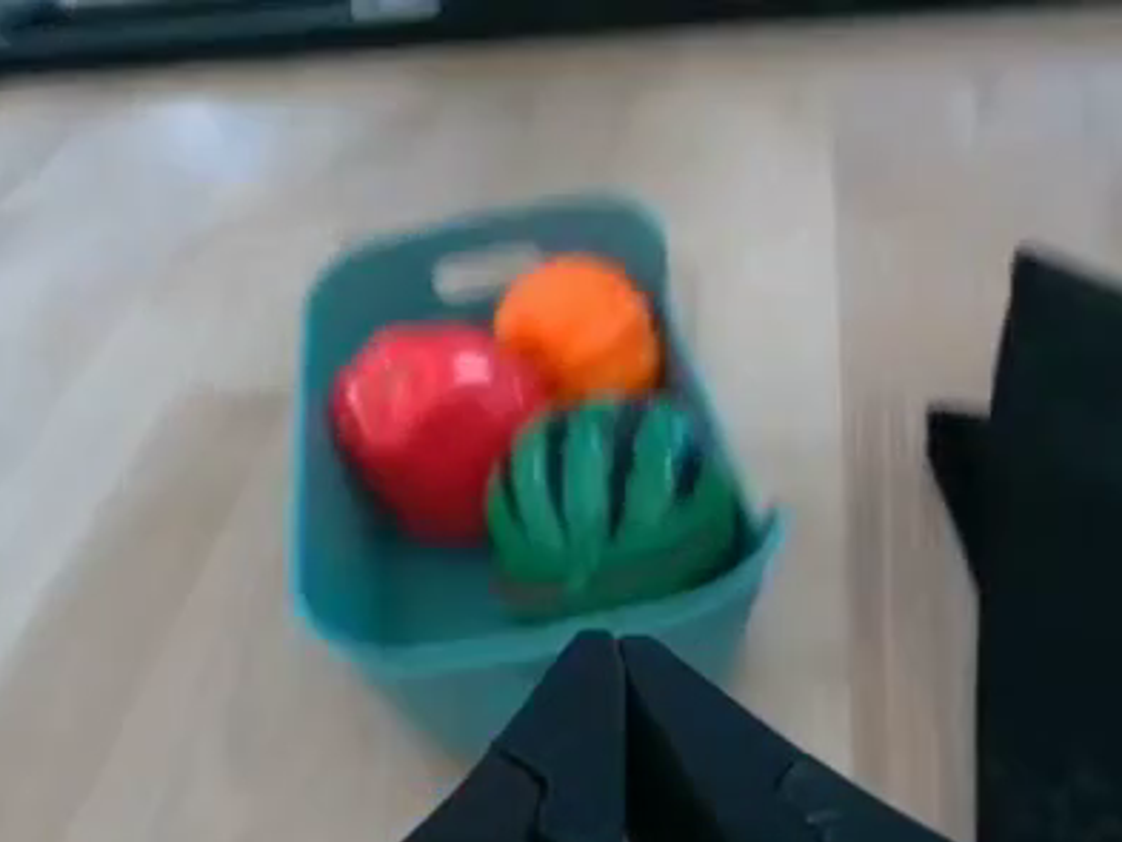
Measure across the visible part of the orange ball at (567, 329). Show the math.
Real size ≈ 4.5 cm
Endpoints: (498, 340), (653, 317)
Size in pixels = √((653 - 498)² + (340 - 317)²) = 157 px
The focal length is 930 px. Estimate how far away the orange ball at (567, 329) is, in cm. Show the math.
Depth = focal length × real size / size in pixels = 930 × 4.5 / 157 = 26.7 cm
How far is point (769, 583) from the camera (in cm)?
25.7
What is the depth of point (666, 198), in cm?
39.7
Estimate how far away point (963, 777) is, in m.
0.213
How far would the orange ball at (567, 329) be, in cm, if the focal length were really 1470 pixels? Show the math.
Depth = focal length × real size / size in pixels = 1470 × 4.5 / 157 = 42.1 cm
